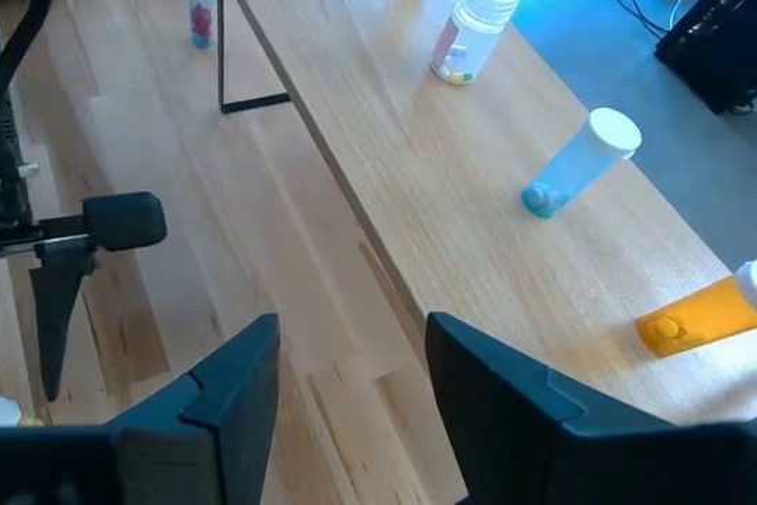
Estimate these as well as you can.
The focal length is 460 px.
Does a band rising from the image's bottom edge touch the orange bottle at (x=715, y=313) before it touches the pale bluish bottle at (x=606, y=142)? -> yes
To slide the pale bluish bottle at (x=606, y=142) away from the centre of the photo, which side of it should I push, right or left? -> left
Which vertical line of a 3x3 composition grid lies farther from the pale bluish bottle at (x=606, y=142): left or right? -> left
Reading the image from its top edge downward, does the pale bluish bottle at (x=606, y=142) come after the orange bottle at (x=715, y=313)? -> no
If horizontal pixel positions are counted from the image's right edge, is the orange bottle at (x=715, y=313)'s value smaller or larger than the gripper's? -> smaller
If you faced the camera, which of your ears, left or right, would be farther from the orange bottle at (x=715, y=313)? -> right
